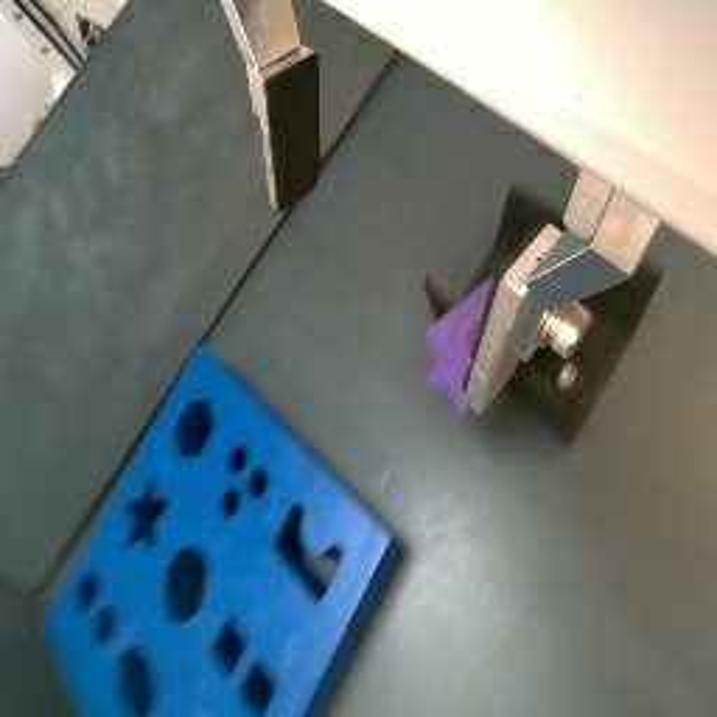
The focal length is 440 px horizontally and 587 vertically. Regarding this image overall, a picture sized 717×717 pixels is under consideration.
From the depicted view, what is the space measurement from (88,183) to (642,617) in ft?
1.731

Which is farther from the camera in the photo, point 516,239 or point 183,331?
point 183,331

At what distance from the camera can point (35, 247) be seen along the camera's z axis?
1.365 feet

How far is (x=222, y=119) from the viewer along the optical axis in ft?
1.460

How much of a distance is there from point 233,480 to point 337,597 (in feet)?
0.372

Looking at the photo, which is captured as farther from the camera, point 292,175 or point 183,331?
point 183,331

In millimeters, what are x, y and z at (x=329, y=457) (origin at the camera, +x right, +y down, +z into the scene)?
(-18, 63, 385)

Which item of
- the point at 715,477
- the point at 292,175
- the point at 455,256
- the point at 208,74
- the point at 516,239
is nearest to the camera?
the point at 292,175

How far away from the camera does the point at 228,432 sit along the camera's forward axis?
0.370m

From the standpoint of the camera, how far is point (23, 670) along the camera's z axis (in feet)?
1.312

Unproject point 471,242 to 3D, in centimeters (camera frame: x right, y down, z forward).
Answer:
(11.0, -8.1, 39.5)

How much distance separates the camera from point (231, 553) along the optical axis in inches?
13.29

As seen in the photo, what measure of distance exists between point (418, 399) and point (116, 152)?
0.341 meters

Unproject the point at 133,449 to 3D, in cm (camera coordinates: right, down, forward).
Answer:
(-23.2, 7.0, 46.6)

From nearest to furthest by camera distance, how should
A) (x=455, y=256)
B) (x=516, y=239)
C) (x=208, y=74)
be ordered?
(x=516, y=239), (x=455, y=256), (x=208, y=74)

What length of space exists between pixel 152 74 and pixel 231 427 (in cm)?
27.3

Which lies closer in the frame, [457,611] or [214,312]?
[457,611]

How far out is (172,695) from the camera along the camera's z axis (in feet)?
1.056

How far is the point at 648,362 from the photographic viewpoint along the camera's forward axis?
316 mm

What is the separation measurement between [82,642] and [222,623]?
0.456 feet

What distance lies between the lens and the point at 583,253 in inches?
3.73

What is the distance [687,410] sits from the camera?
0.299 m

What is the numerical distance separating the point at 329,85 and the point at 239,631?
0.407 m
